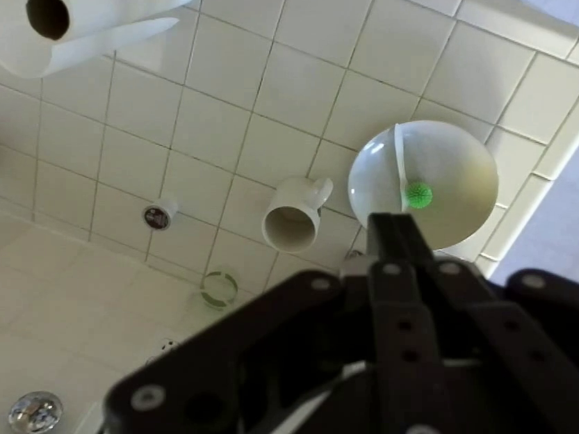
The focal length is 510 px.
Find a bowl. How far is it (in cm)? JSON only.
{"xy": [455, 190], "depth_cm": 75.7}
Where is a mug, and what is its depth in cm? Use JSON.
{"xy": [292, 222], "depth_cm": 77.7}
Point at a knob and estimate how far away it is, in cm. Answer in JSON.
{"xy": [35, 411], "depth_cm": 33.5}
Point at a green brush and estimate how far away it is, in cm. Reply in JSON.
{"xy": [418, 196], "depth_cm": 75.7}
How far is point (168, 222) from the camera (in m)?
0.839
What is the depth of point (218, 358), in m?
0.095
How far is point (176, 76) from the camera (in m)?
0.763
